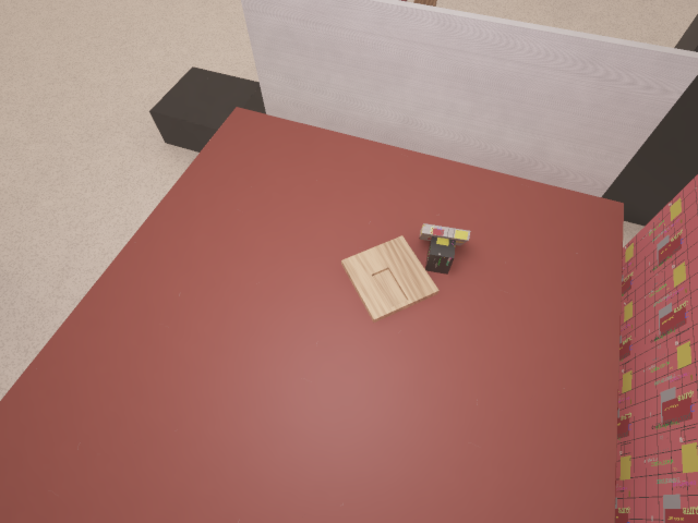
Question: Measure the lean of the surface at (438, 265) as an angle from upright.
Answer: 0 degrees

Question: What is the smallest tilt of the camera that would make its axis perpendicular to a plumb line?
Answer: 58 degrees

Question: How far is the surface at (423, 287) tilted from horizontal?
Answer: 0 degrees

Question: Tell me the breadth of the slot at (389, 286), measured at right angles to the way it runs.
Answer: 4cm

